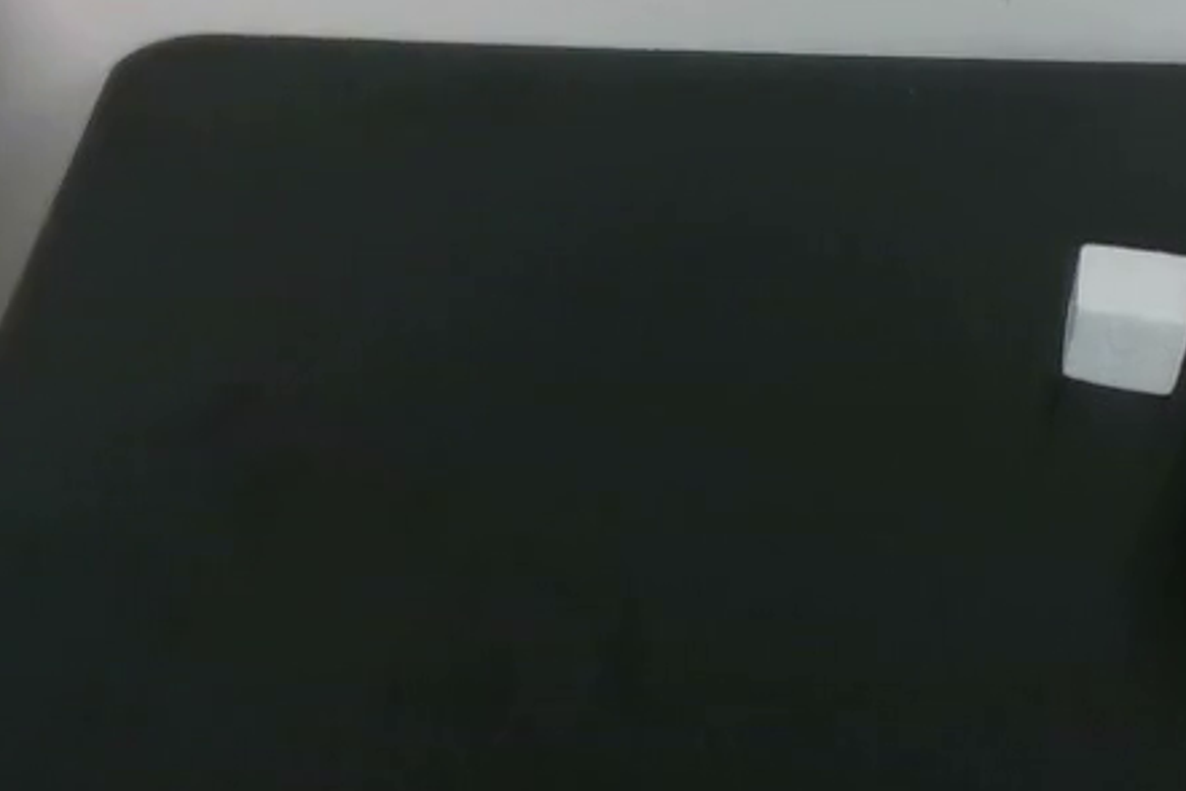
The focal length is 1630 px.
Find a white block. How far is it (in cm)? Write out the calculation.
Position in the image: (1133, 296)
Edge pixels: (1118, 388), (1141, 250)
Size in pixels = √((1141 − 1118)² + (388 − 250)²) = 140 px
Actual size ≈ 4.3 cm
Depth = focal length × actual size / size in pixels = 1630 × 4.3 / 140 = 50.1 cm
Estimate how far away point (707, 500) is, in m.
0.441
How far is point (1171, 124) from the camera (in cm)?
62.8
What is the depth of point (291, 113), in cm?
58.1
